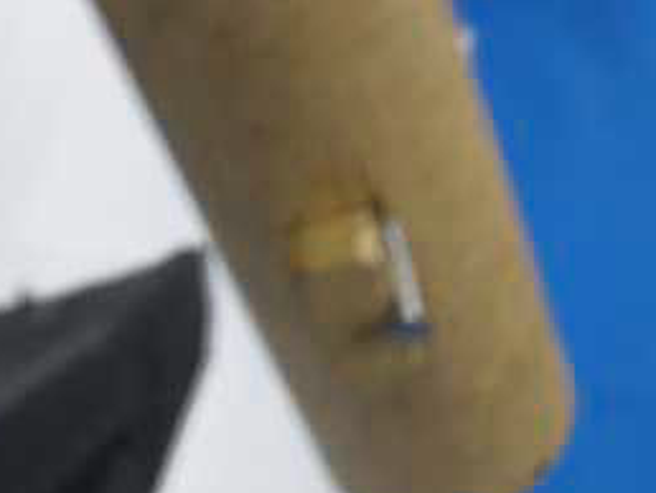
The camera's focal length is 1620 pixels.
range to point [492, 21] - 685 mm.
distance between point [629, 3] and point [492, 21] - 70 mm.
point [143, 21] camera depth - 179 mm.
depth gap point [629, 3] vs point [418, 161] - 518 mm.
